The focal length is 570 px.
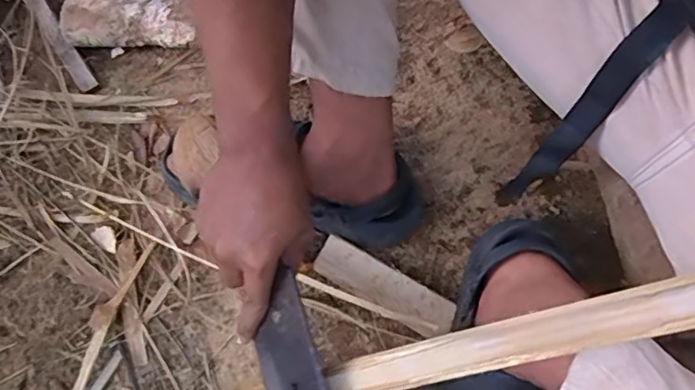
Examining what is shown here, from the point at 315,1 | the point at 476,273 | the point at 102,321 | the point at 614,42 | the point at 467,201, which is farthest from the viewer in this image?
the point at 467,201

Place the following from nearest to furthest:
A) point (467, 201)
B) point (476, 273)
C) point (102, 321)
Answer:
1. point (476, 273)
2. point (102, 321)
3. point (467, 201)

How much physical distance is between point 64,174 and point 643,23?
0.580 metres

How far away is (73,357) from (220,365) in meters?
0.147

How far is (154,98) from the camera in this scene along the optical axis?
0.670 m

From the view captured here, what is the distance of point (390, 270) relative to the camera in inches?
23.17

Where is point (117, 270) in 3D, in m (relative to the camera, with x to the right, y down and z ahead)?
(-0.241, 0.079, 0.596)

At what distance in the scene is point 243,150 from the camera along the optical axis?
16.19 inches

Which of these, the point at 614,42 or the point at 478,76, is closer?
the point at 614,42

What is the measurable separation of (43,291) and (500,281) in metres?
0.458

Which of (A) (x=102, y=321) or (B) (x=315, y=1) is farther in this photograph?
(A) (x=102, y=321)

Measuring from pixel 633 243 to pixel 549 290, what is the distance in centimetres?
11.5

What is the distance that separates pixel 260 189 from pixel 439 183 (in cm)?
29.1

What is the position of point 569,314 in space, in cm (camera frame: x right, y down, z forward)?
(13.1, 7.0, 35.2)

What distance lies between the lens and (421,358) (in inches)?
15.51

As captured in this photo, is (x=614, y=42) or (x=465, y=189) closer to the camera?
(x=614, y=42)

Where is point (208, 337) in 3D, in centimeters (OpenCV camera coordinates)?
(-13.9, 14.2, 57.9)

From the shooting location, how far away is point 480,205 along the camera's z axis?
2.070 feet

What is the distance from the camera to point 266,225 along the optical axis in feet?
1.344

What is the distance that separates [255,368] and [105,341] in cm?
15.1

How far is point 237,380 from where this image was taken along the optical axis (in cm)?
56.6

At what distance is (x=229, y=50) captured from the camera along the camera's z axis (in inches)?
14.71

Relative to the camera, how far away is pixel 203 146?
1.588ft
